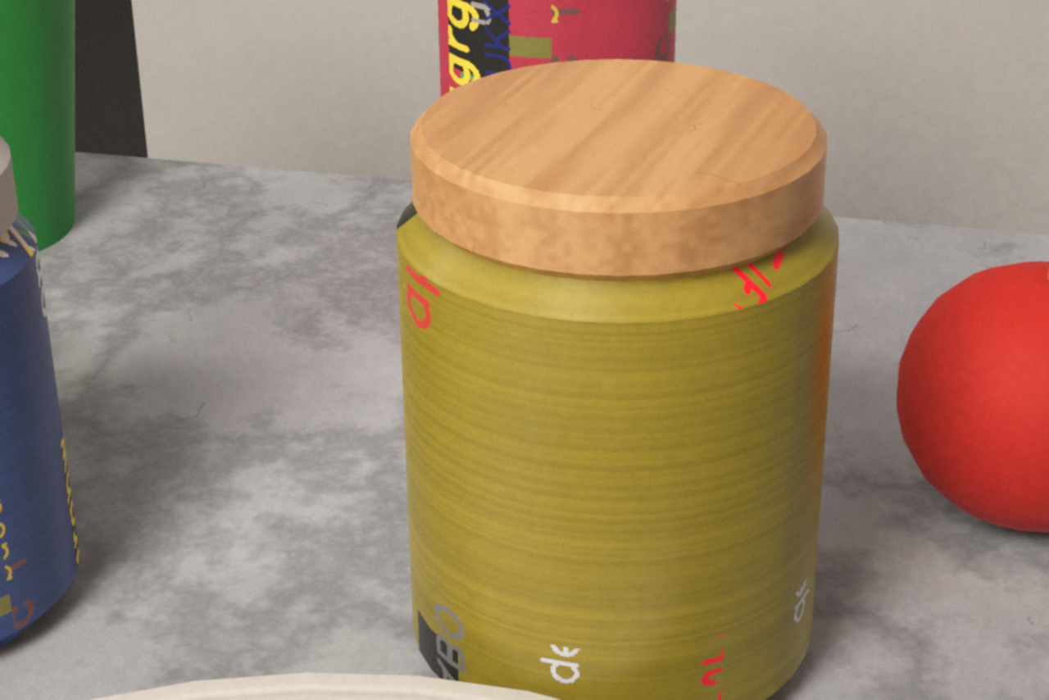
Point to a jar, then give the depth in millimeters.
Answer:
(616, 379), 317 millimeters

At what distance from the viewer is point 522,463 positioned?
329 mm

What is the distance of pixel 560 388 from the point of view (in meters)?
0.319

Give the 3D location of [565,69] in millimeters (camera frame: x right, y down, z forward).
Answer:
(8, -53, 364)

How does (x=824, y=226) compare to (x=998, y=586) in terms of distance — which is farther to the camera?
(x=998, y=586)

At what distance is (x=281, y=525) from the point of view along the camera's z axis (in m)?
0.428

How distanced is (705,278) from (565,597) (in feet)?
0.209

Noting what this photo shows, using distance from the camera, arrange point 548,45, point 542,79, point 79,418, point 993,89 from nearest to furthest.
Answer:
point 542,79, point 79,418, point 548,45, point 993,89

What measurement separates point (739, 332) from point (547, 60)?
0.204m

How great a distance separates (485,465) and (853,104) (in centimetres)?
60.2

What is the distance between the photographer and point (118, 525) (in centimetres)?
42.8

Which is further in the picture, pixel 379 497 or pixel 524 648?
pixel 379 497

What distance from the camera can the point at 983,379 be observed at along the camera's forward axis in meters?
0.396

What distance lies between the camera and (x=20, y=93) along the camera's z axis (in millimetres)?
535

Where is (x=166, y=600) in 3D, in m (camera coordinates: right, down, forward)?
(-0.075, 0.052, 0.402)

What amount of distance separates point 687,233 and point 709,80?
58mm

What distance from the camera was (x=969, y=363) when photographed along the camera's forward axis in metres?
0.398

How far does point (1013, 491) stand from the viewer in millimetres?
399
